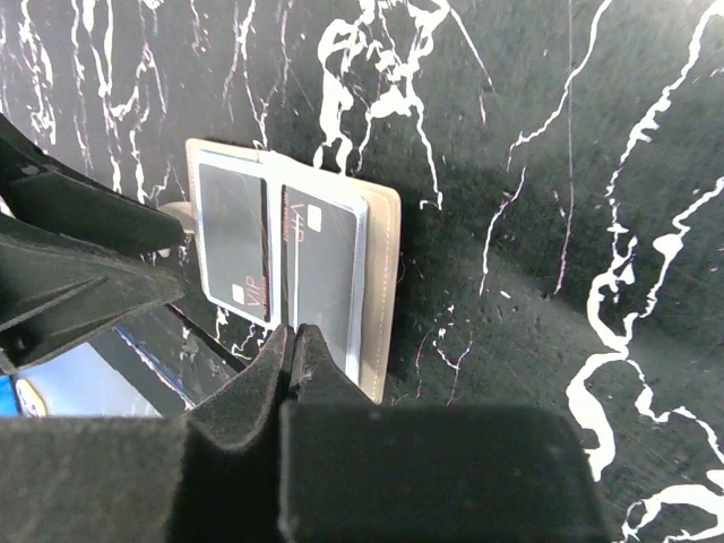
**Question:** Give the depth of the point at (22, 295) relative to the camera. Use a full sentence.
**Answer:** Along the camera's viewing axis, the point at (22, 295) is 196 mm out.

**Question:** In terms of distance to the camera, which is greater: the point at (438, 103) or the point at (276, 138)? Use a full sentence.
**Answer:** Given the point at (438, 103) and the point at (276, 138), the farther one from the lens is the point at (276, 138).

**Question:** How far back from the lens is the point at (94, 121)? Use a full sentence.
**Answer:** The estimated depth of the point at (94, 121) from the camera is 353 mm.

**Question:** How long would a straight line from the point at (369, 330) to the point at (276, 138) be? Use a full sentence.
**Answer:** As the crow flies, the point at (369, 330) to the point at (276, 138) is 108 mm.

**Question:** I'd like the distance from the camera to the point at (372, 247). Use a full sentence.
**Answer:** Measured from the camera, the point at (372, 247) is 215 mm away.

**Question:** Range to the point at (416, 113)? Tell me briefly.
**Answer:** The point at (416, 113) sits 199 mm from the camera.

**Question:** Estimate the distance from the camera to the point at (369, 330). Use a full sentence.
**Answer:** The point at (369, 330) lies at roughly 229 mm from the camera.

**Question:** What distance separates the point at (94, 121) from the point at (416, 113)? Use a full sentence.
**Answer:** From the point at (94, 121) to the point at (416, 113) it is 276 mm.

